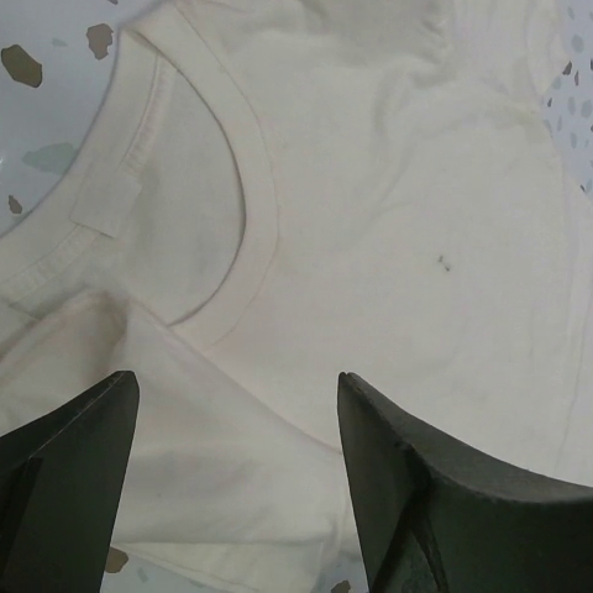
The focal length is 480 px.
In the gripper's forward direction, the gap from the tips to the cream t-shirt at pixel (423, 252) measures 181 mm.
Relative to the end effector, the cream t-shirt falls on the right.
